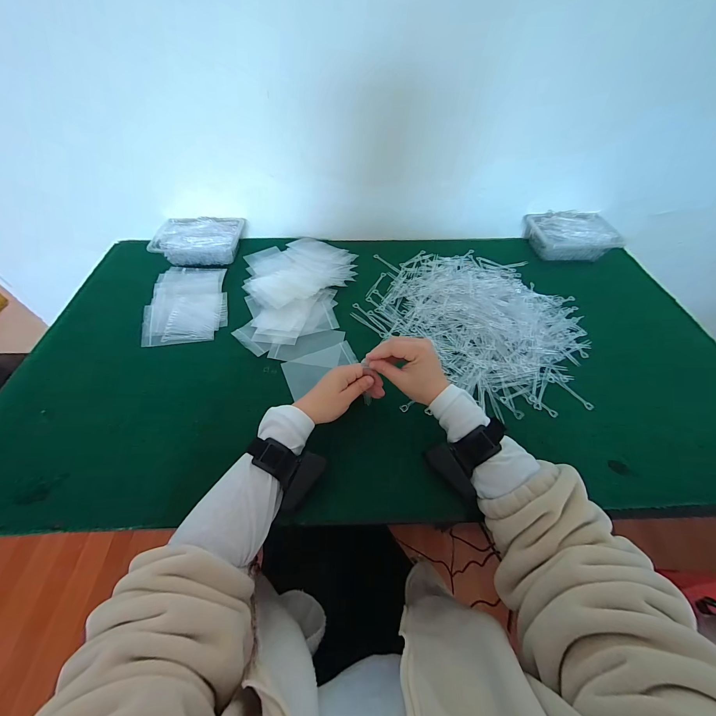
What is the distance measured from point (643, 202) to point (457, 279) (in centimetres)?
78.6

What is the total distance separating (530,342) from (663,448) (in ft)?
1.556

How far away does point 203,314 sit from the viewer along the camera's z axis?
562 millimetres

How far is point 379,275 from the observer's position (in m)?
0.648

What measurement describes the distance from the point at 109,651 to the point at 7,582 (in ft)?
4.062

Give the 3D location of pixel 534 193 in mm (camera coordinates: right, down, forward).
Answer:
(394, -368, 677)

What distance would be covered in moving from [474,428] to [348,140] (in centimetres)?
68.3

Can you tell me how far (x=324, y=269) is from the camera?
2.021ft

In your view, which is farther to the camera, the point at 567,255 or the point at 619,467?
the point at 567,255

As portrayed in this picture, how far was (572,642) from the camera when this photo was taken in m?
0.245

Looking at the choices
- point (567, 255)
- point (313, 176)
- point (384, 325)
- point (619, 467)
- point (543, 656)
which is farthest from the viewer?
point (313, 176)

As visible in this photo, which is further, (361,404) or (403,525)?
(361,404)

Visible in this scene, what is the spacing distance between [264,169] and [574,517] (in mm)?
890

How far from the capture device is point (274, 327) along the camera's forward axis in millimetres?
547

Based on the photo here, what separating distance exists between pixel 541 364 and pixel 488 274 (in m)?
0.226

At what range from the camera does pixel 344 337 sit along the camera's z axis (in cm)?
54.5

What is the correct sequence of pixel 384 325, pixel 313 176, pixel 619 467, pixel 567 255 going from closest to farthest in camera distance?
1. pixel 619 467
2. pixel 384 325
3. pixel 567 255
4. pixel 313 176

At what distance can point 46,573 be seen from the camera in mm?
904

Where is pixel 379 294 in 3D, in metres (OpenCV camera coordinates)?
(0.043, -0.128, 0.614)

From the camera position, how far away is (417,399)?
1.297 ft

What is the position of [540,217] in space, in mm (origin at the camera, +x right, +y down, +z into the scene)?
(414, -319, 687)

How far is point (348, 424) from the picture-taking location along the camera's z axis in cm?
53.7
